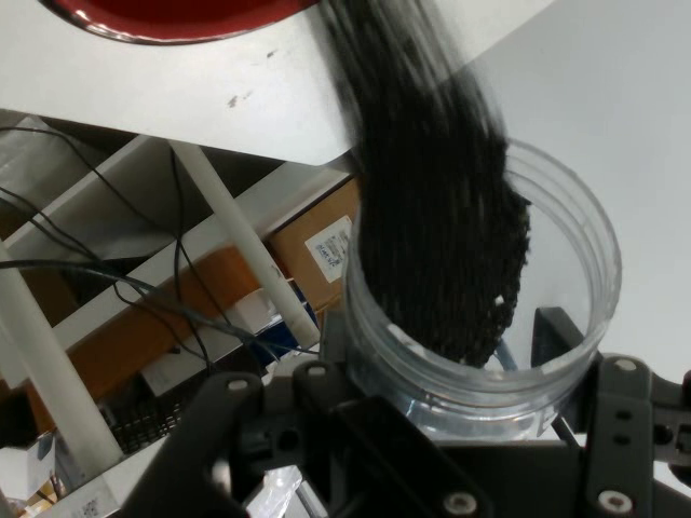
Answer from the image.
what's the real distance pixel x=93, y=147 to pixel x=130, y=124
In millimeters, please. About 1169 mm
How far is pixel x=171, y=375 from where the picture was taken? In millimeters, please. About 1241 mm
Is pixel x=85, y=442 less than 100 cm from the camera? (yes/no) Yes
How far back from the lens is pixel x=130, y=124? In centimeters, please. About 37.0 cm
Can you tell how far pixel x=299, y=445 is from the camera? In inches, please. About 5.4 in
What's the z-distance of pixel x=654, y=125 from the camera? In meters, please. About 0.833 m
